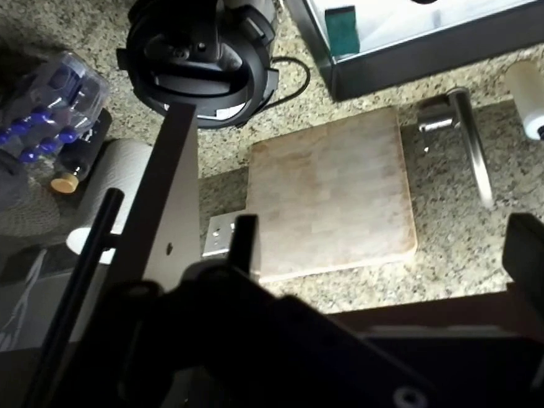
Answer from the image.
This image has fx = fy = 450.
Prompt: Pushing the faucet at (473, 150) from its left side in the image, would it travel toward the edge or the middle of the photo?
Response: the edge

Prompt: If the faucet at (473, 150) were slid straight toward the black cooker at (199, 57), would it move left or right across the image?
Response: left

Prompt: From the camera's view, which of the two is not the leftmost: the white bottle at (528, 94) or the dark bar handle at (82, 273)?
Response: the white bottle

Prompt: Would the dark bar handle at (82, 273) need a longer hook than the faucet at (473, 150) to pull it in to the camera?
Response: no

Prompt: Suppose I mirror this picture across its vertical axis. Would the dark bar handle at (82, 273) then appear on the right or left?
Response: right

